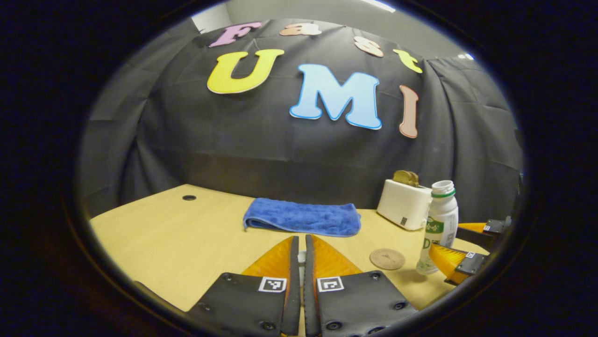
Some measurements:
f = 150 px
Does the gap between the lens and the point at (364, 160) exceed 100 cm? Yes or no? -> no
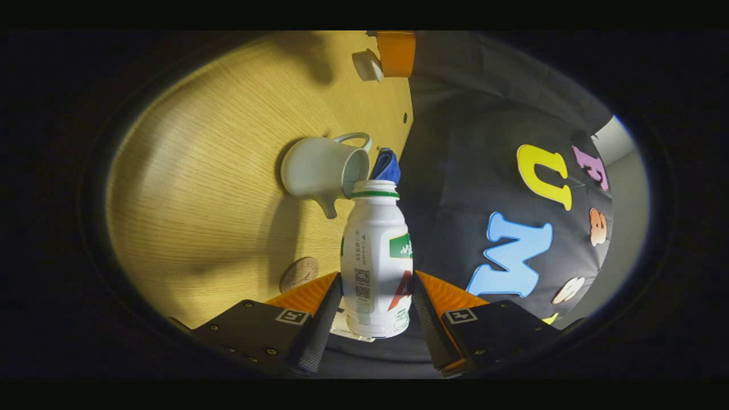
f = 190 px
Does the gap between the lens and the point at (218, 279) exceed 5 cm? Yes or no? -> yes
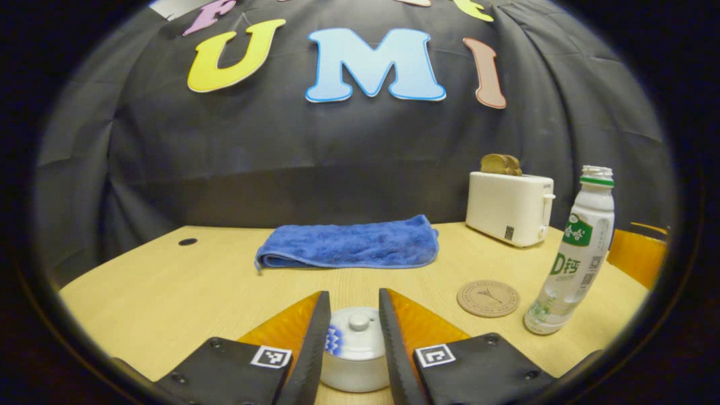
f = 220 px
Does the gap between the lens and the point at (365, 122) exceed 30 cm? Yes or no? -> yes
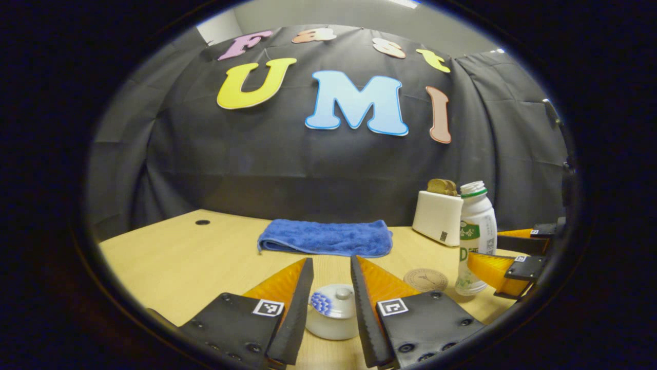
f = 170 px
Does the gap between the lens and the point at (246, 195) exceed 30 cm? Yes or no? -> yes
